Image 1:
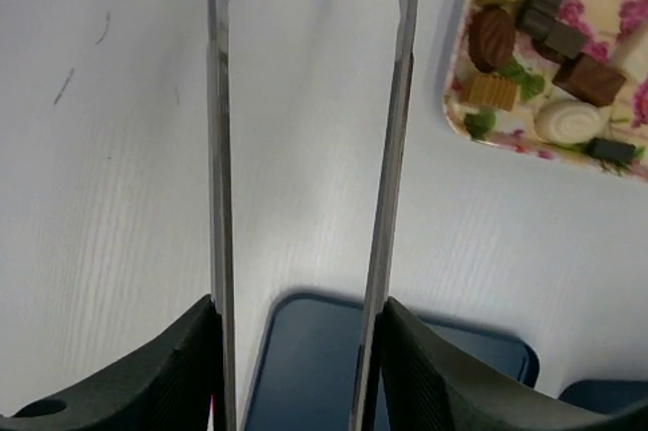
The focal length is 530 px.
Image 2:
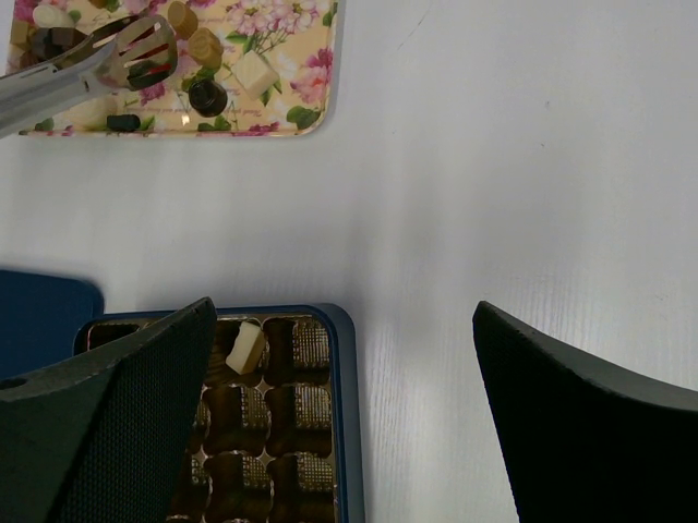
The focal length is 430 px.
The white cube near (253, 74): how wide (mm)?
approximately 28 mm
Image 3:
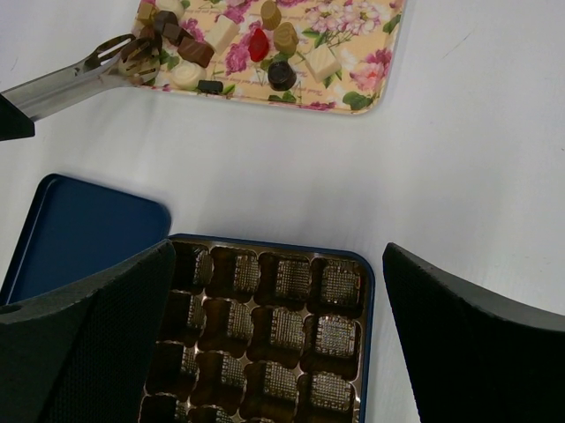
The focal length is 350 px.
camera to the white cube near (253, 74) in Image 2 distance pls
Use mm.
approximately 315 mm
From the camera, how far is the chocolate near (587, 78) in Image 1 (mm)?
approximately 303 mm
